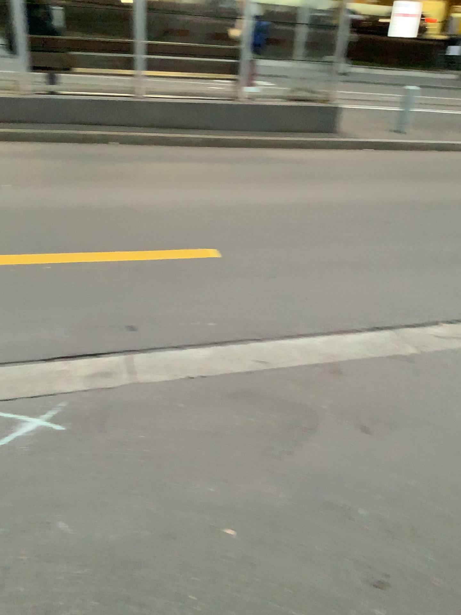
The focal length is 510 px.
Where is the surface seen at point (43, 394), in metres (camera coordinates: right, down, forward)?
(-0.77, 0.39, 2.11)

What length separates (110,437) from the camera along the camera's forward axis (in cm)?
190

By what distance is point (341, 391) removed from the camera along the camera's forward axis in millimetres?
2287

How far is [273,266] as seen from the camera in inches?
144

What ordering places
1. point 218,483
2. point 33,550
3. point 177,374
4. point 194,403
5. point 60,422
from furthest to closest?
point 177,374 > point 194,403 > point 60,422 > point 218,483 > point 33,550

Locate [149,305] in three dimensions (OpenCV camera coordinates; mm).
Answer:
(-481, 26, 3037)

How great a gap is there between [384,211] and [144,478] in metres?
3.95

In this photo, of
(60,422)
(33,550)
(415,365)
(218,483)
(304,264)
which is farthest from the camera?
(304,264)

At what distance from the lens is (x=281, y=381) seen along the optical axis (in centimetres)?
232

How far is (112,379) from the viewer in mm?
2234

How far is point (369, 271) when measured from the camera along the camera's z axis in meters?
3.70

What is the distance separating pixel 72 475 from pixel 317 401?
1.05 meters

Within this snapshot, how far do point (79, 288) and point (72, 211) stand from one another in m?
1.35

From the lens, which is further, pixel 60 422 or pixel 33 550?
pixel 60 422

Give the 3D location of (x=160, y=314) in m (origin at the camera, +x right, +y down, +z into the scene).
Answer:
(-0.40, 0.08, 2.95)

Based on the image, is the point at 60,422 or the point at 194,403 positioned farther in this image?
the point at 194,403

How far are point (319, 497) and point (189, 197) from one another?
3.55 metres

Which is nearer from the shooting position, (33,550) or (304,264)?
(33,550)

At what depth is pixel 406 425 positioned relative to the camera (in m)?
2.10

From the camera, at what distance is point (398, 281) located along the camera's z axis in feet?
11.7

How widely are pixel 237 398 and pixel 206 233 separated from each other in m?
2.13

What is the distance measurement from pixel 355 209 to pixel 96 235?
2.50 metres

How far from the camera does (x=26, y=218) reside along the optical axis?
409cm
